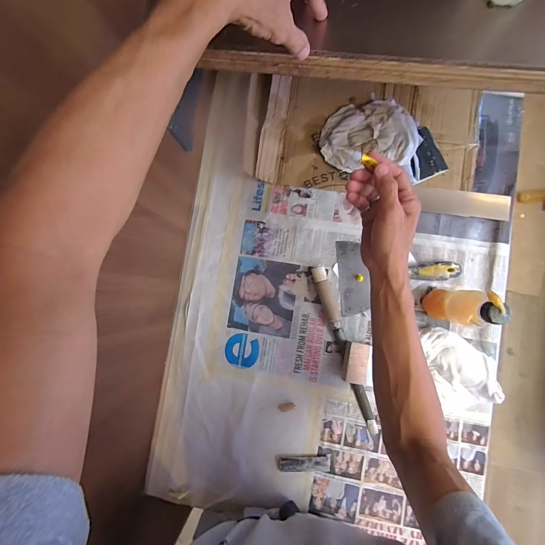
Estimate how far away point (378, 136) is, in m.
0.51
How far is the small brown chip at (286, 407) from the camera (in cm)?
52.2
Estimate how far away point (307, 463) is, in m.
0.51
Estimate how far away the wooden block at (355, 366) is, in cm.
50.5
